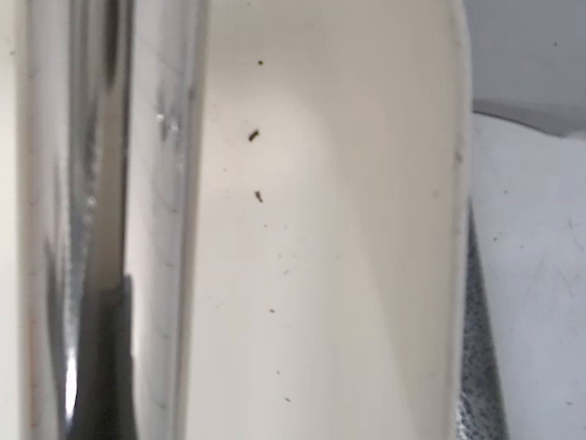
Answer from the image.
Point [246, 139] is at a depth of 172 mm.
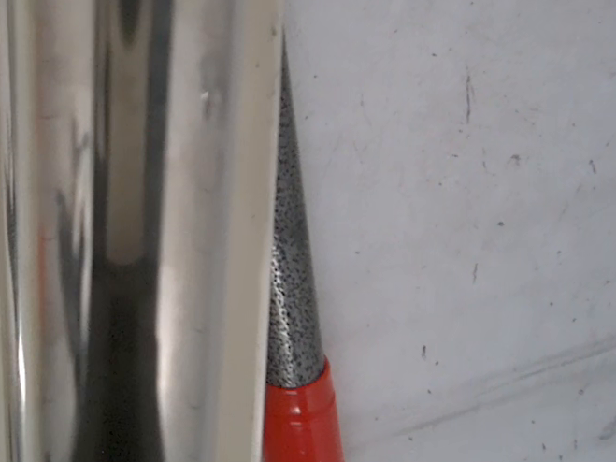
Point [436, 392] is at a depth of 258 mm.
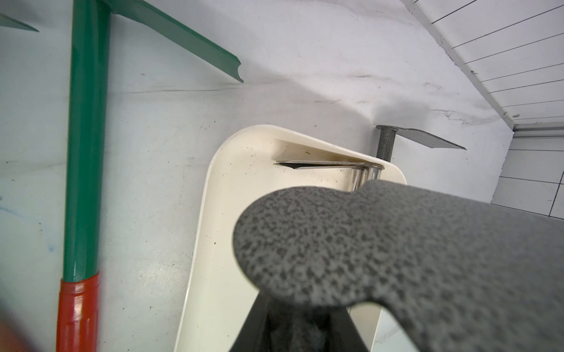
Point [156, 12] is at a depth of 152 mm.
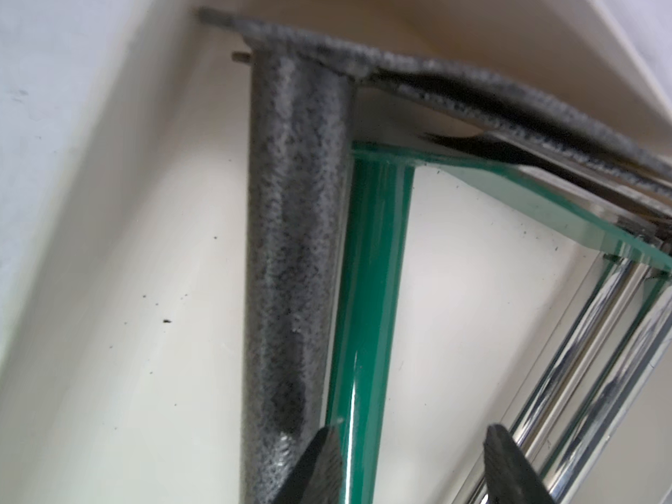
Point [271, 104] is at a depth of 74 mm.
